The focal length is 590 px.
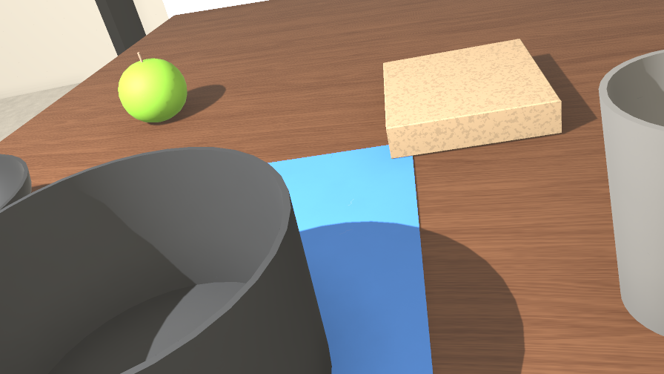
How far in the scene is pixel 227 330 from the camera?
0.658 feet

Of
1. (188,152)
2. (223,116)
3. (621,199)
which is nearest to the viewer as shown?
(621,199)

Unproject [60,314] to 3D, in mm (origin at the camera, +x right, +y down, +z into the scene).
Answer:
(-151, 71, 330)

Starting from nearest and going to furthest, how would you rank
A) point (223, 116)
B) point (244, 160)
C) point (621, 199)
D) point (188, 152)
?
point (621, 199), point (244, 160), point (188, 152), point (223, 116)

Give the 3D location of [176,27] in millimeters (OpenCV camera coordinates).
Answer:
(-252, -258, 961)

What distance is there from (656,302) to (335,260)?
174 mm

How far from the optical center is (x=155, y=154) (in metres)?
0.319

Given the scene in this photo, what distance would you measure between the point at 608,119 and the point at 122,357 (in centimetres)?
26.9

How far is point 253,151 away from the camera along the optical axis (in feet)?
1.702

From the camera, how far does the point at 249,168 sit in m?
0.295

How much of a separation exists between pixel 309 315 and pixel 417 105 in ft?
0.824

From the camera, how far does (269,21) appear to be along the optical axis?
877 mm

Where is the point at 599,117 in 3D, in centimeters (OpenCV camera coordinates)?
(20.1, -5.2, 44.5)

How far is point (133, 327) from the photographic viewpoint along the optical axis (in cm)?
34.3

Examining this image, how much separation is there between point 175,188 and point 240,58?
452 millimetres

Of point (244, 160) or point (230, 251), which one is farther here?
point (230, 251)

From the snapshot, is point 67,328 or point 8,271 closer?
point 8,271

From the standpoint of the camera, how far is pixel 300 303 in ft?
0.800

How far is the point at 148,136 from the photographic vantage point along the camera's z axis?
597 millimetres

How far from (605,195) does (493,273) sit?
0.320 ft

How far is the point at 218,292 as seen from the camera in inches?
13.91

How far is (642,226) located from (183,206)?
23.1cm
